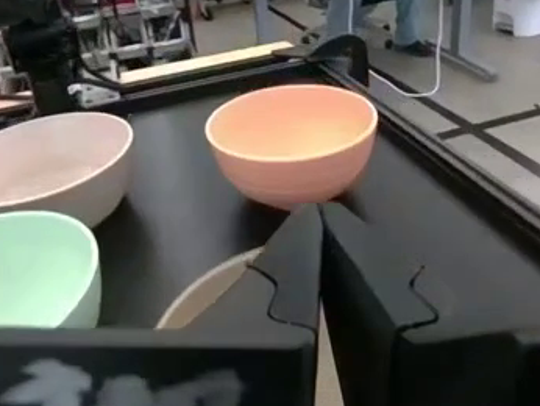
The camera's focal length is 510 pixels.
**How far does the TCP still need to travel forward to reach the level of the mint green bowl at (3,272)? Reply in plain English.**
About 19.6 centimetres, forward only.

**What's the horizontal offset of the mint green bowl from the tool tip in this view? Reply in plain English.**
Estimate: 19.2 centimetres to the left.

**In the gripper frame, how far must I translate up or down so I'm aligned with the mint green bowl? Reply in plain English.**
15.3 centimetres down.

